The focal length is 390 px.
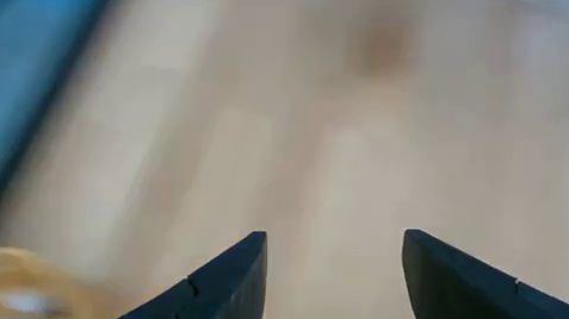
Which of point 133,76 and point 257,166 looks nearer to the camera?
point 257,166

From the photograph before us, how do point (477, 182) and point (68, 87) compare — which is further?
point (68, 87)

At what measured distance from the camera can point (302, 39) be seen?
365mm

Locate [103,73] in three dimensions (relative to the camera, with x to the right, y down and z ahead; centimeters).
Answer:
(-16.9, -8.0, 36.1)

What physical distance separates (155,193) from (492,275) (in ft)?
0.915

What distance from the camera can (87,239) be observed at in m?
0.298

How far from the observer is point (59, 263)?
291mm

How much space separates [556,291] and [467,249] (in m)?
0.066

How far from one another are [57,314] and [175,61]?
0.757 ft

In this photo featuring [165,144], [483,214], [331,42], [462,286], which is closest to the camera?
[462,286]

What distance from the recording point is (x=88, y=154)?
0.328 meters

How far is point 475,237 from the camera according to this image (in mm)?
284

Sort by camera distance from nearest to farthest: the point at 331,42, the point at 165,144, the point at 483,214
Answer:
the point at 483,214, the point at 165,144, the point at 331,42

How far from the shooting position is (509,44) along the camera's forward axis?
34.9 cm

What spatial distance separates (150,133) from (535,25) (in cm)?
36.2

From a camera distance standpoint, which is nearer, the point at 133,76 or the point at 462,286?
the point at 462,286

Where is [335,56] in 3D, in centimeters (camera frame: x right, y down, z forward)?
(4.7, -9.4, 35.5)

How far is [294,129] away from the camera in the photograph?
32.9 centimetres

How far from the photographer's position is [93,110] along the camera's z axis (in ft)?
1.133

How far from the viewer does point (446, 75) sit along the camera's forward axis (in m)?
0.341

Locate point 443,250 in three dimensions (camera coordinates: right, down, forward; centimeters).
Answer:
(3.6, 2.1, 8.6)

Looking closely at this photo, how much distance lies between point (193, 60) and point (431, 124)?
22.0 cm

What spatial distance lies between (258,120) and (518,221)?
8.69 inches
